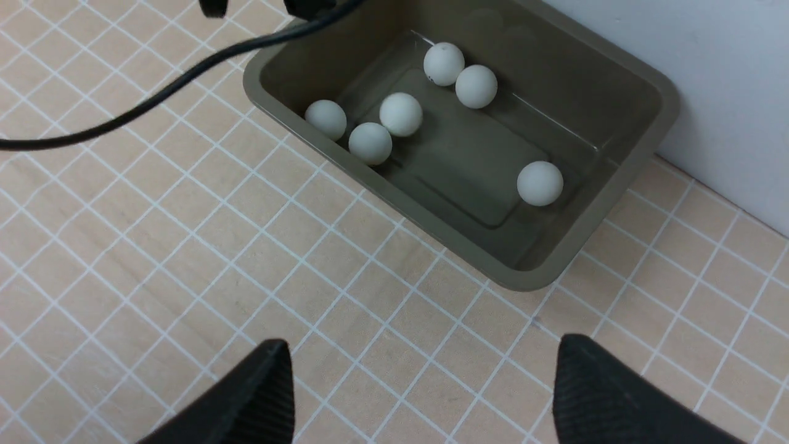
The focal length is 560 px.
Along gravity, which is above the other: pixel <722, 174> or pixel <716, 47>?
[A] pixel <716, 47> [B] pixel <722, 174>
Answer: [A]
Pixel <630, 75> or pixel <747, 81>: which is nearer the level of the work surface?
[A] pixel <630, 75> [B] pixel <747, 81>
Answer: [A]
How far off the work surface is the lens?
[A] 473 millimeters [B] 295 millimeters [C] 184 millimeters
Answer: [A]
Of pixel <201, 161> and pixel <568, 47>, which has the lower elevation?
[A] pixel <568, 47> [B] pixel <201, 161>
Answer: [B]
